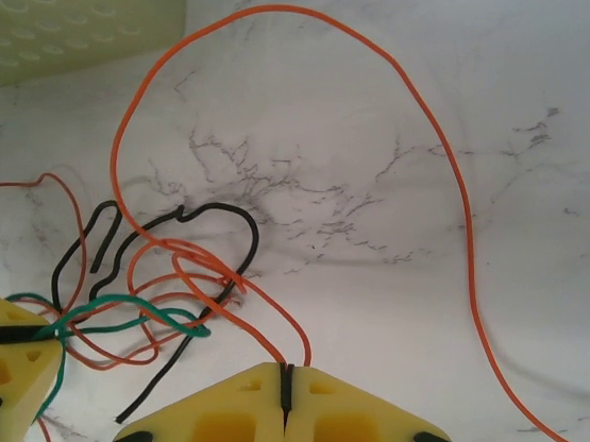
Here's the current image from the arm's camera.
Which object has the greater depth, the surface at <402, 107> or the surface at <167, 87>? The surface at <167, 87>.
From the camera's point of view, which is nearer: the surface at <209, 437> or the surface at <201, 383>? The surface at <209, 437>.
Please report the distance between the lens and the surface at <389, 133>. ~16.6 centimeters.
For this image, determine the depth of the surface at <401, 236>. ~16.0 centimeters.
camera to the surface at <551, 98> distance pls ~15.1 centimeters.
